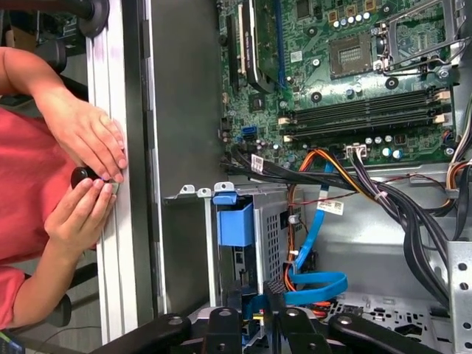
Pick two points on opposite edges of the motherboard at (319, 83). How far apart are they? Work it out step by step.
True span ~ 24.9 cm
Edges: (223, 84), (454, 82)
Span in pixels = sqrt((454 - 223)**2 + (84 - 82)**2) = 231 px
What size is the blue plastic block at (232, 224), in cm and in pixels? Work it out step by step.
True span ~ 2.7 cm
Edges: (218, 225), (253, 224)
Span in pixels = sqrt((253 - 218)**2 + (225 - 224)**2) = 35 px
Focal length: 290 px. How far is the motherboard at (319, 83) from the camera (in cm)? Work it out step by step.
Distance = focal length * true span / span in pixels = 290 * 24.9 / 231 = 31.3 cm
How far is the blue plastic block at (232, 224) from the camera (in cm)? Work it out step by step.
Distance = focal length * true span / span in pixels = 290 * 2.7 / 35 = 22.4 cm
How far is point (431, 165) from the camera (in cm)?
28.4
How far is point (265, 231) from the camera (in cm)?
23.7
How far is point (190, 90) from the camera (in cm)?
31.2
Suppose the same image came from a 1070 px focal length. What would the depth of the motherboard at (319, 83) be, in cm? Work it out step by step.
Distance = focal length * true span / span in pixels = 1070 * 24.9 / 231 = 115.3 cm
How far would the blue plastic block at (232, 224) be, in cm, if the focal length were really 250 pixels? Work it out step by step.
Distance = focal length * true span / span in pixels = 250 * 2.7 / 35 = 19.3 cm
